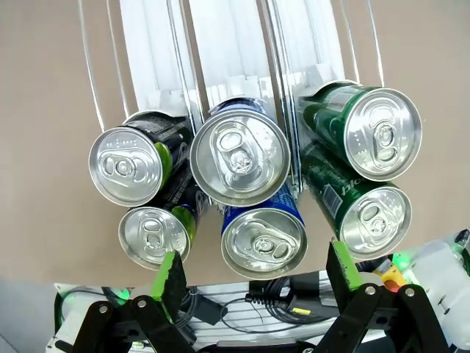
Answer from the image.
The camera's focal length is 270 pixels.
Input: how wide the can at column 240, row 152 is? Give it in centimeters. Tell me briefly.
Output: roughly 5.0 cm
